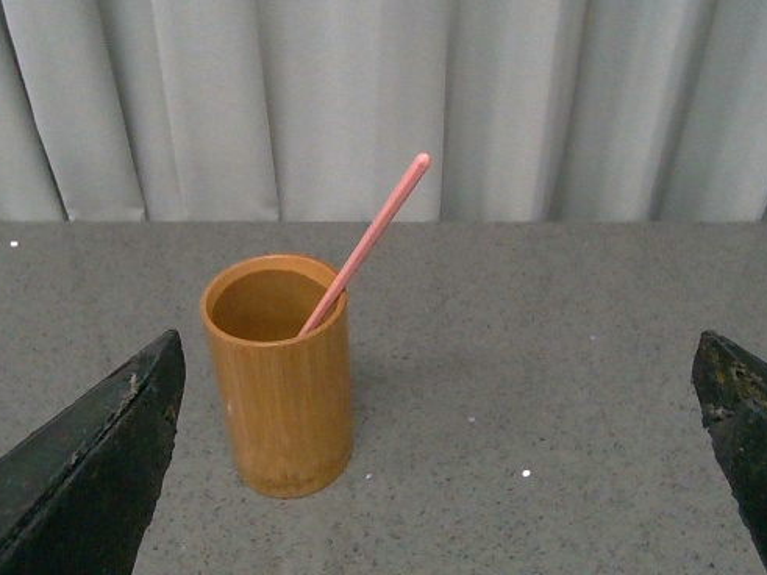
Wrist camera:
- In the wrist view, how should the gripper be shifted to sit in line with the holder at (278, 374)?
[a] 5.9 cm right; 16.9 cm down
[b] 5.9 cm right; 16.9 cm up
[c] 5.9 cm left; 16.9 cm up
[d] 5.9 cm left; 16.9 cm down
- [d]
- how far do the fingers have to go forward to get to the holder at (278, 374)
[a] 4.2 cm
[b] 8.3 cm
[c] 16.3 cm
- [c]
